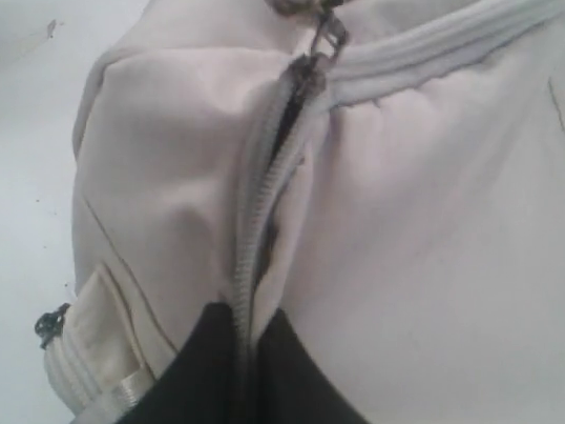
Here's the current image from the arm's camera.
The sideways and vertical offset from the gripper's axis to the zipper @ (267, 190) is 6mm to the right and 36mm up.
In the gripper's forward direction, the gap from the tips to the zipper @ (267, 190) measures 8mm.
